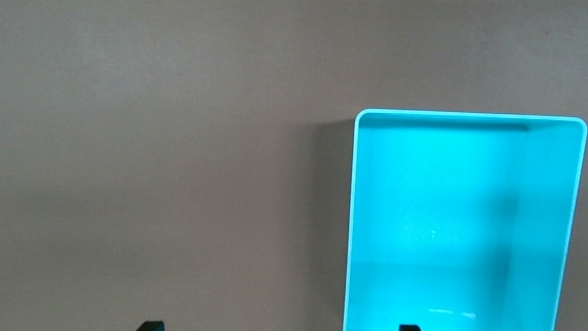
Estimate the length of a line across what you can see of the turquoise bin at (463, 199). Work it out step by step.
Actual size ≈ 25.4 cm
Edge pixels: (348, 243), (566, 256)
Size in the image = √((566 - 348)² + (256 - 243)²) = 218 px
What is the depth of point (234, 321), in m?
0.565
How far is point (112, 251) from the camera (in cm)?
55.0
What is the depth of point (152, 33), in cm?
49.4
